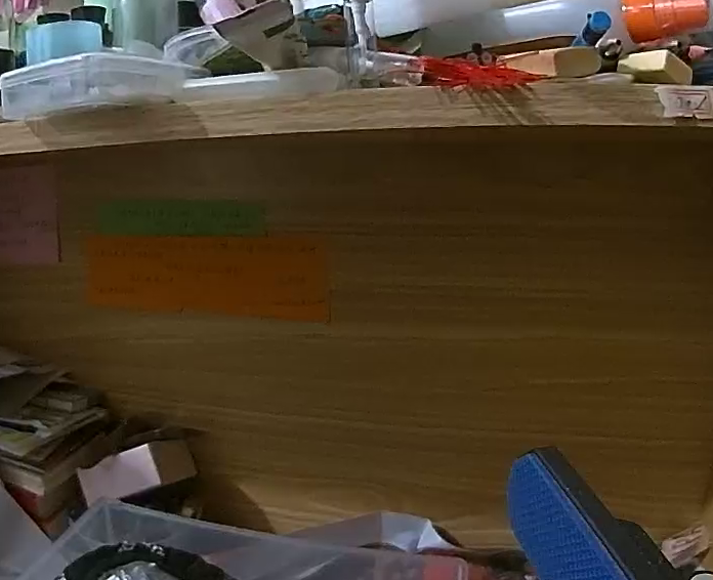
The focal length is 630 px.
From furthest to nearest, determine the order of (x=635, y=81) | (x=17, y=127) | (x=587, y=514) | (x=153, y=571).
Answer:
(x=153, y=571) → (x=17, y=127) → (x=635, y=81) → (x=587, y=514)

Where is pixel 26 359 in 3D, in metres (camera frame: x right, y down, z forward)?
(-0.292, 0.064, 0.506)

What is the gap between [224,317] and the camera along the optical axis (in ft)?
1.597

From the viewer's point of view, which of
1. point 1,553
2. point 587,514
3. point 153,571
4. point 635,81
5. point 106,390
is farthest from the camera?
point 106,390

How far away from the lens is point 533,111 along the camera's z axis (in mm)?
211

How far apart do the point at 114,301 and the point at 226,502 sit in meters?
0.200

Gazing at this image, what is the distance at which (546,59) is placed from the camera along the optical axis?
209 mm

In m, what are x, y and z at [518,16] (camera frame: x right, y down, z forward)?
(0.076, -0.120, 0.258)

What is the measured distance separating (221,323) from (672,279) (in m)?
0.345

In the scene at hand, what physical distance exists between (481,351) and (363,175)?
0.153 m

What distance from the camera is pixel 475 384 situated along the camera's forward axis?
1.516 ft

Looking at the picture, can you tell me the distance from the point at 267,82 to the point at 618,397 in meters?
0.351

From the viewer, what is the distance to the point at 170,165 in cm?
46.7

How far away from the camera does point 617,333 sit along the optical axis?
0.434 meters

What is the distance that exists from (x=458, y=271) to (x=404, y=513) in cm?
20.0

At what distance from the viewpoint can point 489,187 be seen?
1.413 ft

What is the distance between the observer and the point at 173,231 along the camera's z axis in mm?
479

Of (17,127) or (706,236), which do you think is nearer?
(17,127)

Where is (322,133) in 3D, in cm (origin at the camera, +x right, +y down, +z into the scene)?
(-1.2, -5.9, 23.5)

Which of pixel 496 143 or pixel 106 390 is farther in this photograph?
pixel 106 390

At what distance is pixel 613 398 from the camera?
0.444 metres

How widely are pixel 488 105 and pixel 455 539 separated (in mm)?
386
